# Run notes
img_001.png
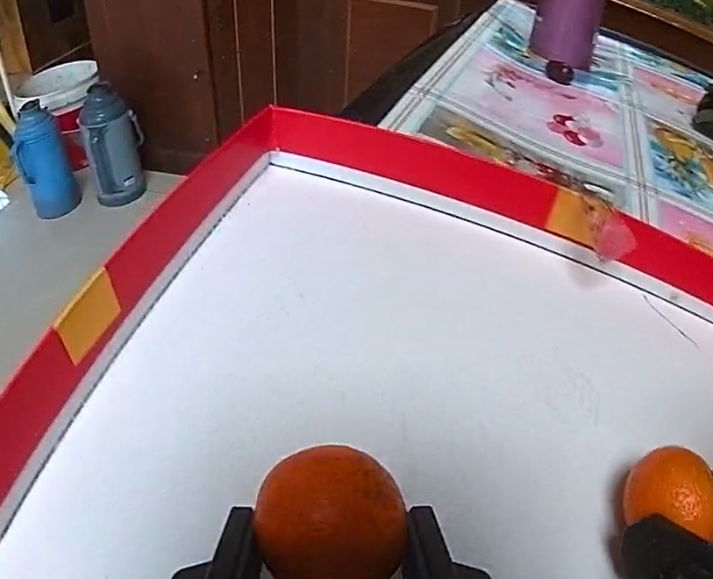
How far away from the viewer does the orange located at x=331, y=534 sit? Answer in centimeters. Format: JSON {"result_cm": 9.4}
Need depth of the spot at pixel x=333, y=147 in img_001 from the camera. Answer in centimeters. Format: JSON {"result_cm": 22.5}
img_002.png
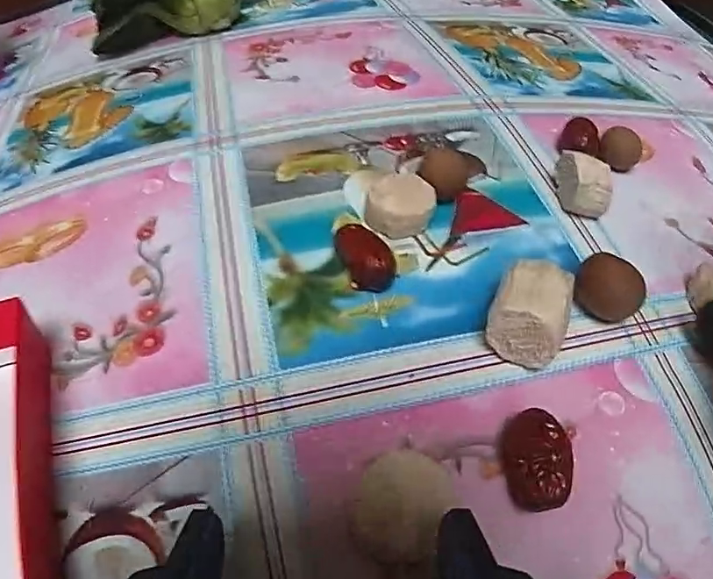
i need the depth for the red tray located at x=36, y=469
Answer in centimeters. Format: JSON {"result_cm": 12.8}
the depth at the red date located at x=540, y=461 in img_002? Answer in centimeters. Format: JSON {"result_cm": 13.4}
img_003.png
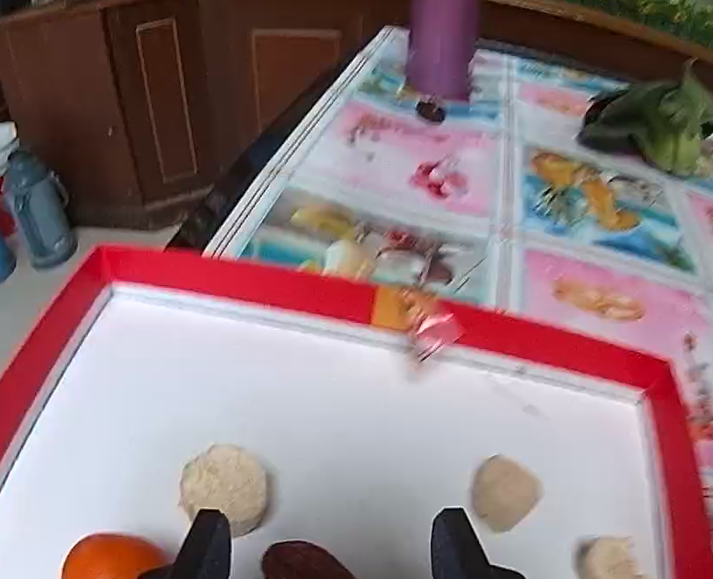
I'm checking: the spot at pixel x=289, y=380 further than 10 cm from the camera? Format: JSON {"result": true}
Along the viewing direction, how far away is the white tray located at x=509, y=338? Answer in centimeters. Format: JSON {"result_cm": 21.6}
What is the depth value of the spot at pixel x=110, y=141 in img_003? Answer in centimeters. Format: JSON {"result_cm": 133.9}
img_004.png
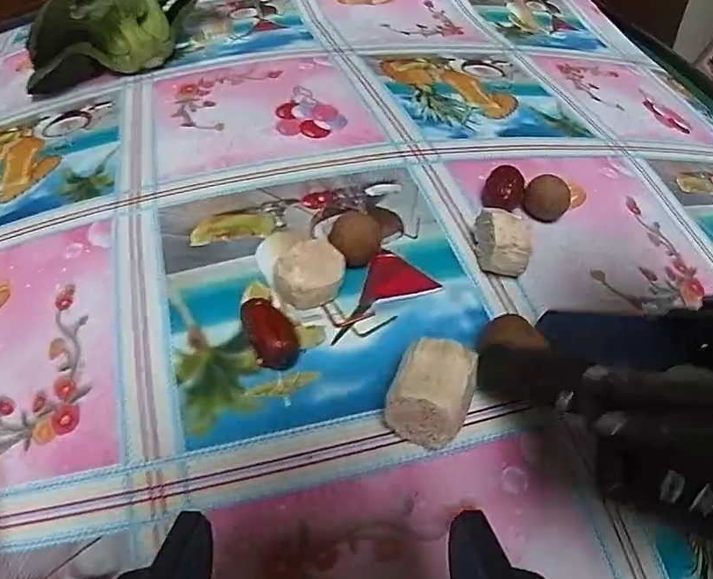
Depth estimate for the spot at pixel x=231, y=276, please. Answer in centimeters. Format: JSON {"result_cm": 21.6}
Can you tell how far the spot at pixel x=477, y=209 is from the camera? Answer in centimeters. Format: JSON {"result_cm": 25.3}
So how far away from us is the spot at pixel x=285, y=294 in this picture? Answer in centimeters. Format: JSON {"result_cm": 20.5}
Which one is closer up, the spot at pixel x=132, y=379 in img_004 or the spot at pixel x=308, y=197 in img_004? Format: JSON {"result": "spot at pixel x=132, y=379 in img_004"}
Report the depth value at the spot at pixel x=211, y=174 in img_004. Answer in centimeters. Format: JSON {"result_cm": 26.1}
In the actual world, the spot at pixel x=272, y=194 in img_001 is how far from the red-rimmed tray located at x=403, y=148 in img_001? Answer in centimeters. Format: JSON {"result_cm": 5.7}
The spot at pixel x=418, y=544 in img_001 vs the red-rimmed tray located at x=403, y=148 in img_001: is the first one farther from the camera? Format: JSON {"result": false}
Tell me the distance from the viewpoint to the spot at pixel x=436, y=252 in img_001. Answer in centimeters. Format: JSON {"result_cm": 20.6}
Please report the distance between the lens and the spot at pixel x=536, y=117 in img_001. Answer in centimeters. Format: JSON {"result_cm": 34.3}
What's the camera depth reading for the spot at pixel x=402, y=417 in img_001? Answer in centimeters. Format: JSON {"result_cm": 15.1}
